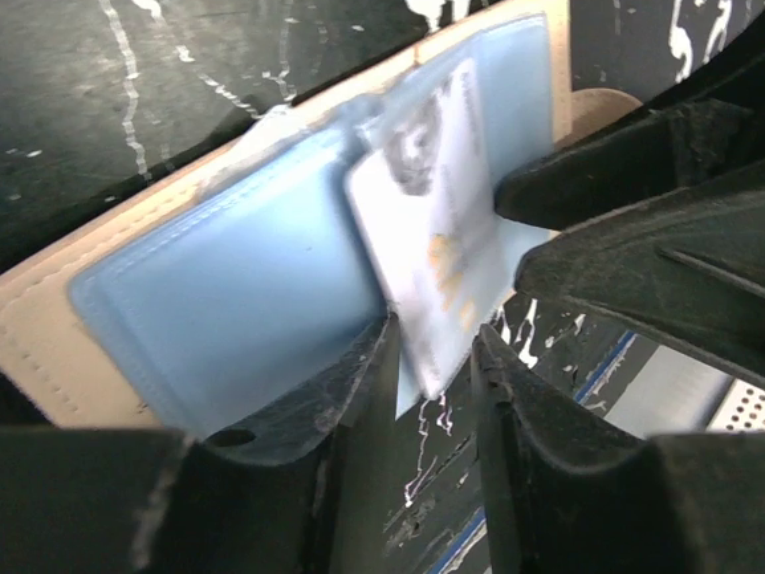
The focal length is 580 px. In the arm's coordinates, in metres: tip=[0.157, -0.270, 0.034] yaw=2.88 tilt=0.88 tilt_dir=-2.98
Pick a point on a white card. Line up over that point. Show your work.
White card: pixel (420, 183)
Spot straight below the gripper: (406, 315)
Offset right in the image ~ 0.008 m
Offset up in the image ~ 0.035 m
Image right, in the arm's axes = (cos(yaw), sin(yaw)) = (cos(2.88), sin(2.88)) = (-0.966, 0.259)
Image up, in the arm's axes = (-sin(yaw), cos(yaw)) = (-0.259, -0.966)
Move = offset right * image right + offset up * image up = 0.008 * (-0.966, 0.259) + 0.035 * (-0.259, -0.966) = (-0.017, -0.032) m
New position = tip + move = (0.157, -0.270) + (-0.017, -0.032) = (0.140, -0.302) m
Length of the move = sqrt((-0.017)**2 + (-0.032)**2) = 0.036 m
Lined up to begin with (within 0.02 m)? 0.036 >= 0.02, so no
